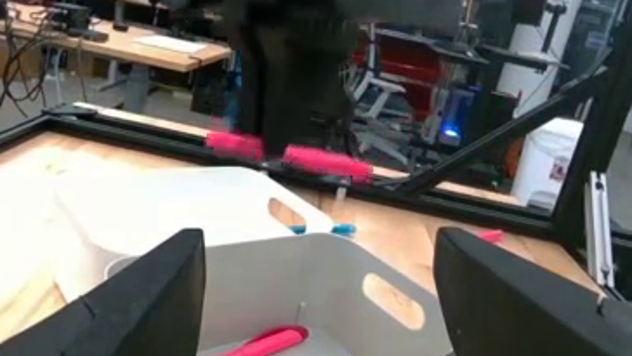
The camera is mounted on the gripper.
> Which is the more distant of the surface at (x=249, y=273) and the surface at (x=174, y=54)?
the surface at (x=174, y=54)
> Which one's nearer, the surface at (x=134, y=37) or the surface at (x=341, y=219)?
the surface at (x=341, y=219)
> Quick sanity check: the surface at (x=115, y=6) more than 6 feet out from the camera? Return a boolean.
true
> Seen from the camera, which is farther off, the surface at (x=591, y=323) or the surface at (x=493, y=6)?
the surface at (x=493, y=6)
